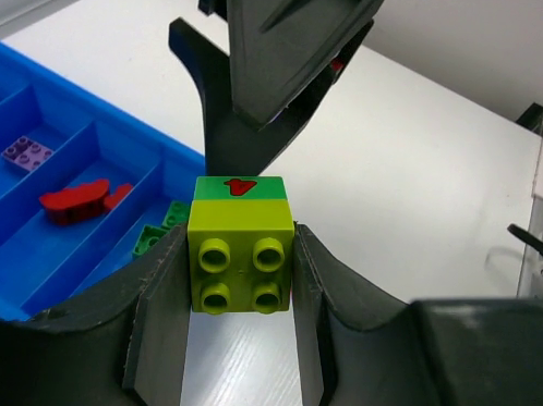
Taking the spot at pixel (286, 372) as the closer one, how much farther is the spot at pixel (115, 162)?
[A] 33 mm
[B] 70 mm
B
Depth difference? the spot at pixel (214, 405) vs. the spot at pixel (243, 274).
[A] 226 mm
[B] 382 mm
A
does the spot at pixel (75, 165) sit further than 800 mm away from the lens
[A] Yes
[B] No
B
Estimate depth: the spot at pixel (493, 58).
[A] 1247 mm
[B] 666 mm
B
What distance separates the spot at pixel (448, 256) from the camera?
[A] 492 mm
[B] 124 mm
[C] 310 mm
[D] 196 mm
A
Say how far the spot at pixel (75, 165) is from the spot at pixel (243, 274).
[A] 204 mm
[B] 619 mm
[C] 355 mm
C
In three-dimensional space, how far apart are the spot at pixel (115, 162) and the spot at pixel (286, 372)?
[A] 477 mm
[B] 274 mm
B
